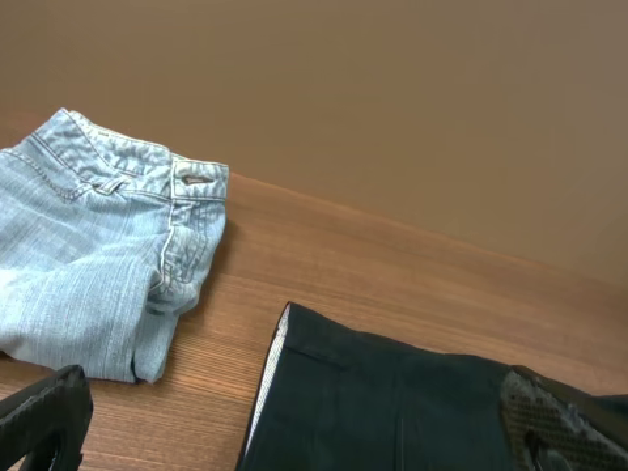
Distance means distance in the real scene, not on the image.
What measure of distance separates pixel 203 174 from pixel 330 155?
23.5cm

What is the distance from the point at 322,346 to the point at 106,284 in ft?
0.57

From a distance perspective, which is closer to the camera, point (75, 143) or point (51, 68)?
point (75, 143)

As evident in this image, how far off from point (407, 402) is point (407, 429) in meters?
0.03

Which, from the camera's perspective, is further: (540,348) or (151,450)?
(540,348)

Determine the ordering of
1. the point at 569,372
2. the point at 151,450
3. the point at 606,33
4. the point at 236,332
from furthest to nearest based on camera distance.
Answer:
the point at 606,33 > the point at 569,372 > the point at 236,332 > the point at 151,450

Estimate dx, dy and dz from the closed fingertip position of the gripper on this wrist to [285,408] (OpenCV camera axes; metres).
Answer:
(-0.015, 0.086, 0.197)

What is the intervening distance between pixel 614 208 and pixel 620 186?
36 mm

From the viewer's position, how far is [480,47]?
52.2cm

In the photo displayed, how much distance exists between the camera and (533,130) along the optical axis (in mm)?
575

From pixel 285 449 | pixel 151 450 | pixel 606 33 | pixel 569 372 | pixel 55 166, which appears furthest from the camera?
pixel 606 33

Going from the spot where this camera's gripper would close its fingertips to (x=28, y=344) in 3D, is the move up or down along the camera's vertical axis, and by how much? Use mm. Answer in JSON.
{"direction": "down", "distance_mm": 29}

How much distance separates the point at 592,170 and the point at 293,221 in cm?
42.8

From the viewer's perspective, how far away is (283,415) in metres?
0.29

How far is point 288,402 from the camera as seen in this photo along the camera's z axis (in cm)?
29.7

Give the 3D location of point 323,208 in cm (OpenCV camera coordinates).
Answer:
(1.3, -3.8, 60.0)

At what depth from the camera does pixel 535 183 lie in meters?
0.61

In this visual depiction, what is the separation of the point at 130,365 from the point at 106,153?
24.6 centimetres

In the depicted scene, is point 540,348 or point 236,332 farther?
point 540,348

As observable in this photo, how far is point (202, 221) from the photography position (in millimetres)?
399

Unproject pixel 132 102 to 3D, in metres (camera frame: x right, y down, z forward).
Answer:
(-0.245, -0.179, 0.563)

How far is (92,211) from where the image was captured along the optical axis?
366mm

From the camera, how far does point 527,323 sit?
0.51 m

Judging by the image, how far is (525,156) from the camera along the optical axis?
1.949ft

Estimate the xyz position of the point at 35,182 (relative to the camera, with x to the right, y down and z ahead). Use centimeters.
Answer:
(-24.2, -4.6, 35.8)

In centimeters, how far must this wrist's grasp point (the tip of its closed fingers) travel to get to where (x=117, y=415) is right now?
20.7

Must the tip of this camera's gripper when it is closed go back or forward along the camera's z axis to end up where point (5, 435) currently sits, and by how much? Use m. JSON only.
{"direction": "back", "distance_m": 0.028}
